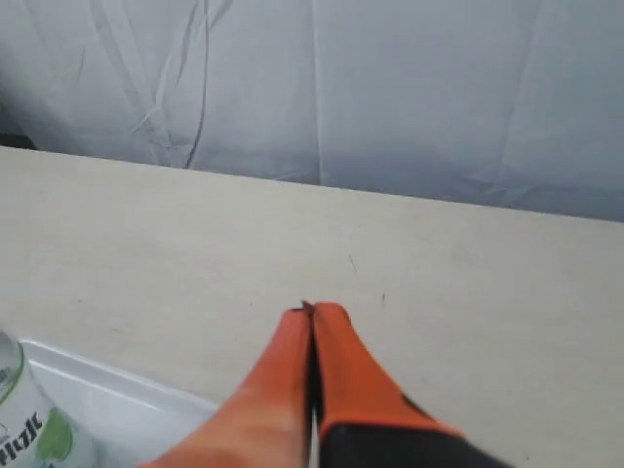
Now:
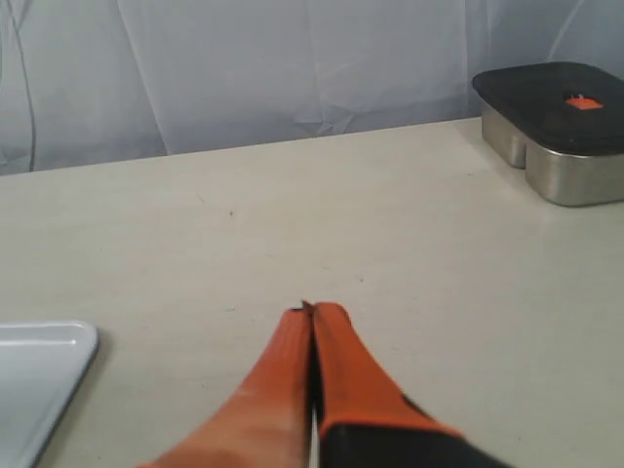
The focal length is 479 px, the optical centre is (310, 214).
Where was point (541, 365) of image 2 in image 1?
out of view
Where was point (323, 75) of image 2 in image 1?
[515, 140]
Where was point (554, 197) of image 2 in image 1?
out of view
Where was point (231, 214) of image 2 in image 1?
[382, 299]
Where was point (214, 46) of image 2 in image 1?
[402, 86]
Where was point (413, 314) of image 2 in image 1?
out of view
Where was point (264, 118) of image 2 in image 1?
[432, 166]
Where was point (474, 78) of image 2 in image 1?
out of view
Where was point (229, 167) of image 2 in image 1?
[385, 225]
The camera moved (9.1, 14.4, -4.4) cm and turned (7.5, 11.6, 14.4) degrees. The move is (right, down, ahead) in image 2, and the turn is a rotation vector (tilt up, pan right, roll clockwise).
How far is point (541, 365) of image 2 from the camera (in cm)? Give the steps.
Match in image 1: out of view, so can't triangulate
Depth ~ 32.4 cm
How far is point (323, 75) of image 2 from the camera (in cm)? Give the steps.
Match in image 1: (515, 140)
Lens distortion: small
Corrected for the turn = (515, 140) rotated by (-7.5, -11.6, -14.4) degrees = (392, 172)
Parallax in y = 172 - 75 = 97 px
Pixels from centre = 172 - 214 = -42 px
Depth = (focal length * move down - pixels from centre * move ahead) / parallax = (479 * 14.4 - (-42) * (-4.4)) / 97 = (6897.6 - 184.8) / 97 = 6712.8 / 97 = 69.2 cm
